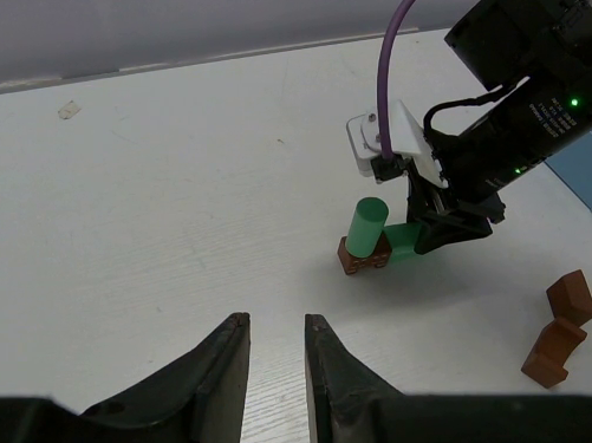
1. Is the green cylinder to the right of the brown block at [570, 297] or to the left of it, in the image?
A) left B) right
A
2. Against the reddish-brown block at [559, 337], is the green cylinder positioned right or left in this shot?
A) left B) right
A
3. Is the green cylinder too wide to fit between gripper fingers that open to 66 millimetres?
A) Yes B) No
B
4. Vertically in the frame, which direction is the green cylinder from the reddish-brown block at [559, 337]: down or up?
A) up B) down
A
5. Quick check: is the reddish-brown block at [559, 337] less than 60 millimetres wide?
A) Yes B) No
A
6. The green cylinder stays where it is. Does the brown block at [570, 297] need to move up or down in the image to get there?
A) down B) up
B
